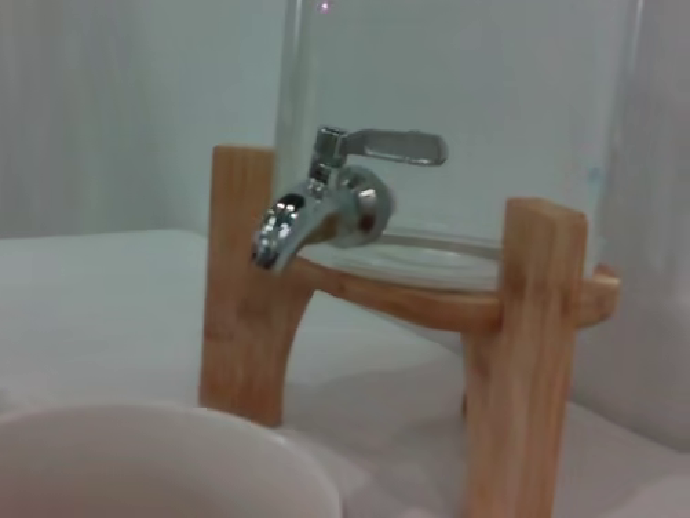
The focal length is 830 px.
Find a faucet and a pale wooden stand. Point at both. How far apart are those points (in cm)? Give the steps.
Faucet: pixel (340, 207), depth ~ 31.7 cm
Pale wooden stand: pixel (518, 328), depth ~ 30.6 cm
Difference in the image plane ~ 7.7 cm
Depth difference = 31.7 - 30.6 = 1.1 cm
Distance = sqrt(difference in the image plane**2 + depth difference**2) = sqrt(7.7**2 + 1.1**2) = 7.8 cm
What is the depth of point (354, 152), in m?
0.31
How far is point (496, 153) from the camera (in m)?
0.34
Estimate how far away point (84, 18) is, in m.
1.00
